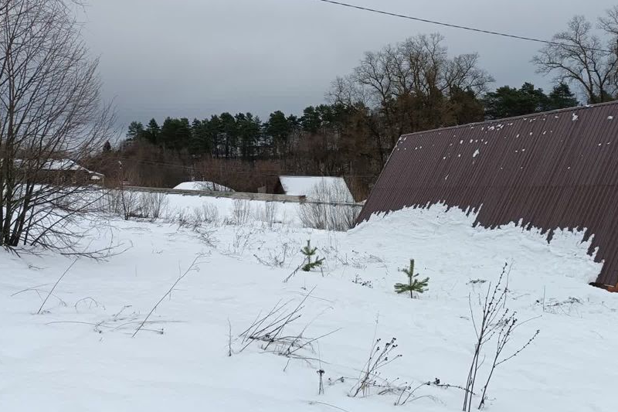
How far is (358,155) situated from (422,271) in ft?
122

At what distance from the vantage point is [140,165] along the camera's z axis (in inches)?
2062

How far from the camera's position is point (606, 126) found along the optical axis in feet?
45.9

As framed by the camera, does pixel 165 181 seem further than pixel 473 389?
Yes

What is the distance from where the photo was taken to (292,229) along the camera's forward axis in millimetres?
22091

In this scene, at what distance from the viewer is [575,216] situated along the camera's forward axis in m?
13.1

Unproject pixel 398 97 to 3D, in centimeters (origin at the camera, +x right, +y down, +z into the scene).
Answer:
(872, -1061, 4663)

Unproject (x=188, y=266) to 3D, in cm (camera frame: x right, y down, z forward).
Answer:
(-220, 110, 849)

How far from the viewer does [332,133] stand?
63.6m

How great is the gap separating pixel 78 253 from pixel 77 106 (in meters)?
2.61

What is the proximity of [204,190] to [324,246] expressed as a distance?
81.9ft

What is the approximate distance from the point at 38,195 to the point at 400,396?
6.99m

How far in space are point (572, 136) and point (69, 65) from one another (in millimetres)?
13886

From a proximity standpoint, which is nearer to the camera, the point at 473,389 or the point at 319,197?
the point at 473,389

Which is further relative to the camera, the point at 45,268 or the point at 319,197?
the point at 319,197

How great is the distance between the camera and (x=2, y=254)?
7180mm

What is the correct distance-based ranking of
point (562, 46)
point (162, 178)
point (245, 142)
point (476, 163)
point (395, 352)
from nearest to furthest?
1. point (395, 352)
2. point (476, 163)
3. point (562, 46)
4. point (162, 178)
5. point (245, 142)

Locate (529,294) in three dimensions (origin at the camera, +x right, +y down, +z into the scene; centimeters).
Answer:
(508, 204, 1109)

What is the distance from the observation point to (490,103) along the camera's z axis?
2083 inches

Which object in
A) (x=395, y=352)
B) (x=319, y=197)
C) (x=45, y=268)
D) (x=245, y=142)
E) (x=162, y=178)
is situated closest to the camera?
(x=395, y=352)

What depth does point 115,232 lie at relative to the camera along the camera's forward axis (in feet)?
43.2

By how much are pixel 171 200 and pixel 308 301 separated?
25830mm

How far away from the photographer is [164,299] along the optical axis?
597cm
